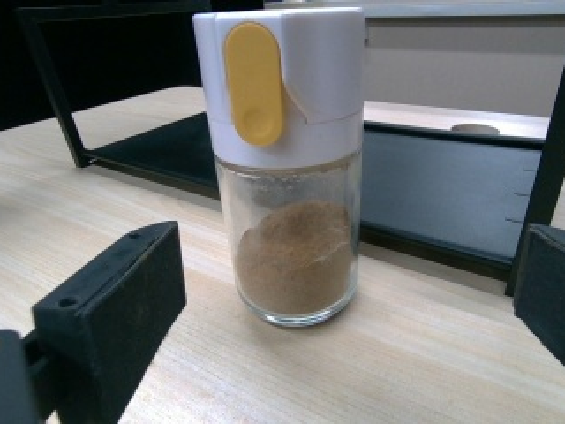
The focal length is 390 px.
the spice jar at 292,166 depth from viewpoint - 157 millimeters
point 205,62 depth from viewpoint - 151 millimeters
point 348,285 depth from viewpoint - 203 millimeters
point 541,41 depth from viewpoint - 1196 millimeters
